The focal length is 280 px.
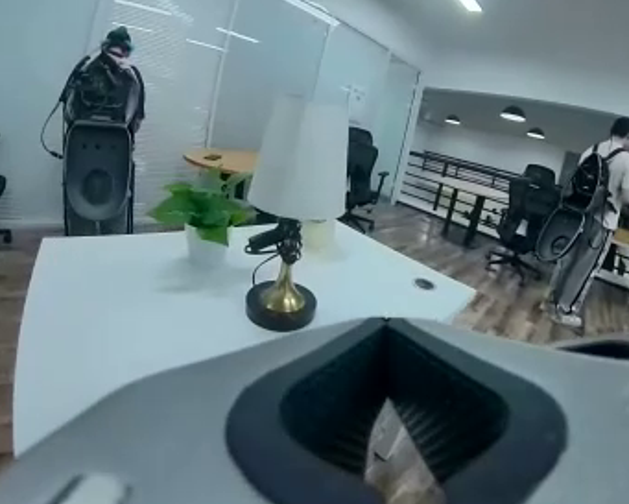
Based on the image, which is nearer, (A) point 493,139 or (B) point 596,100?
(B) point 596,100

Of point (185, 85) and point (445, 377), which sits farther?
point (185, 85)

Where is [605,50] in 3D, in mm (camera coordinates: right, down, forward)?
(3171, -2069, 1450)

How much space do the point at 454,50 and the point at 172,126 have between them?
3.570 m

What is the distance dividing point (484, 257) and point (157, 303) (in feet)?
9.987

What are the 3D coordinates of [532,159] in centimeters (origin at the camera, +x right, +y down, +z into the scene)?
(301.2, -116.7, 296.2)

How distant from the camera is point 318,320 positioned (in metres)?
0.529

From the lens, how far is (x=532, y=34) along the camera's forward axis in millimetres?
1971

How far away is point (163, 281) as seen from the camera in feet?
1.774

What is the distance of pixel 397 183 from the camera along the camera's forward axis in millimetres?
3893

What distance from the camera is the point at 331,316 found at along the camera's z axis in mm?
542

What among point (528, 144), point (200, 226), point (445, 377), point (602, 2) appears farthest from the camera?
point (528, 144)

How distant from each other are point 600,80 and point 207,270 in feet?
13.043

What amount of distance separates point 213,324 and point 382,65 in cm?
348.0

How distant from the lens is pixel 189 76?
190.0cm

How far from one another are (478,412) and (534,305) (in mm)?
2551

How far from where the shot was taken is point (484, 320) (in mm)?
1726

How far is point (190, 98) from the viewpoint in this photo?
1999mm

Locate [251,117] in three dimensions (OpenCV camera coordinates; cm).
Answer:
(-61.2, -118.1, 234.9)

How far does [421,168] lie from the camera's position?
3716 mm

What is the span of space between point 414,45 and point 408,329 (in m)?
4.147

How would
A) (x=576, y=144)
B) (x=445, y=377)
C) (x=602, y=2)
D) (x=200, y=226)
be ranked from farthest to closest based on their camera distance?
(x=576, y=144) > (x=602, y=2) > (x=200, y=226) > (x=445, y=377)

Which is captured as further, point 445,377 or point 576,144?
point 576,144
